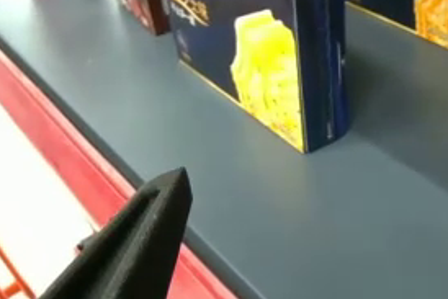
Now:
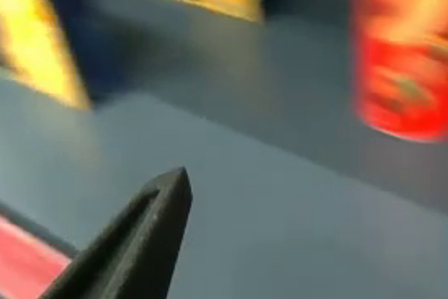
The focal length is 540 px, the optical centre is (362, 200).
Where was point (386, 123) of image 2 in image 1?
out of view
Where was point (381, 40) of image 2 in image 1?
out of view
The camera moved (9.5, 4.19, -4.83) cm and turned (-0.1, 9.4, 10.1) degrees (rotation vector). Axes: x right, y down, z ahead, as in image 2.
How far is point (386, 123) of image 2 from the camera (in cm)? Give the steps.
Same point in image 1: out of view, so can't triangulate
Depth by eye ~ 34.6 cm
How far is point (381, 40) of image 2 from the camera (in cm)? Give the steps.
Same point in image 1: out of view, so can't triangulate
Depth by eye ~ 30.9 cm
